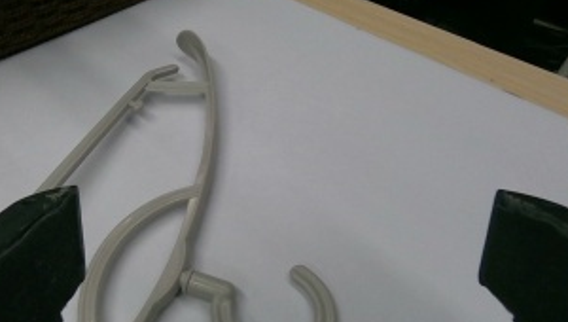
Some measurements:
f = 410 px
Depth order question: does pixel (x=161, y=152) come after pixel (x=201, y=31) going away from the camera? Answer in JSON.

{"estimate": false}

Relative to the camera, is pixel (x=267, y=17) nearer than pixel (x=122, y=139)? Answer in JSON.

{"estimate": false}

How far is pixel (x=12, y=296) from me, looking through this camera in cm? Answer in JSON.

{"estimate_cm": 5.9}

